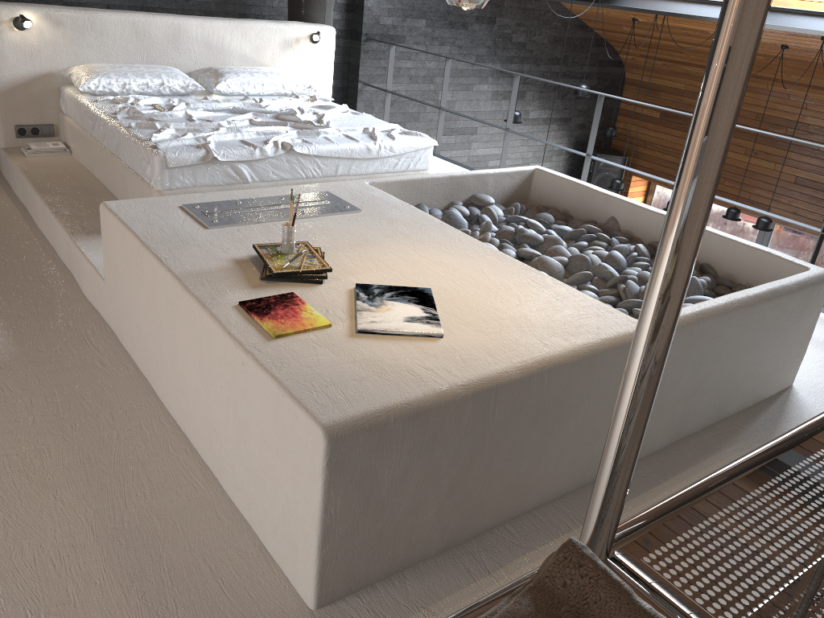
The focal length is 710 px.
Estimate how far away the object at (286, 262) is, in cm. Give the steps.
Endpoints: (253, 245), (331, 271)
True size ≈ 29.1 cm
Apparent size = sqrt((331 - 253)^2 + (271 - 245)^2) = 82 px
Depth = focal length * true size / apparent size = 710 * 29.1 / 82 = 252.0 cm
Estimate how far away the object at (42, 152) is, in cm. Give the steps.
Endpoints: (20, 151), (66, 148)
True size ≈ 31.2 cm
Apparent size = sqrt((66 - 20)^2 + (151 - 148)^2) = 46 px
Depth = focal length * true size / apparent size = 710 * 31.2 / 46 = 481.6 cm
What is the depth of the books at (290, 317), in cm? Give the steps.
Endpoints: (239, 302), (331, 325)
True size ≈ 28.8 cm
Apparent size = sqrt((331 - 239)^2 + (325 - 302)^2) = 95 px
Depth = focal length * true size / apparent size = 710 * 28.8 / 95 = 215.2 cm
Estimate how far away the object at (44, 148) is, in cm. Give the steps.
Endpoints: (26, 147), (66, 146)
True size ≈ 26.6 cm
Apparent size = sqrt((66 - 26)^2 + (147 - 146)^2) = 40 px
Depth = focal length * true size / apparent size = 710 * 26.6 / 40 = 472.1 cm
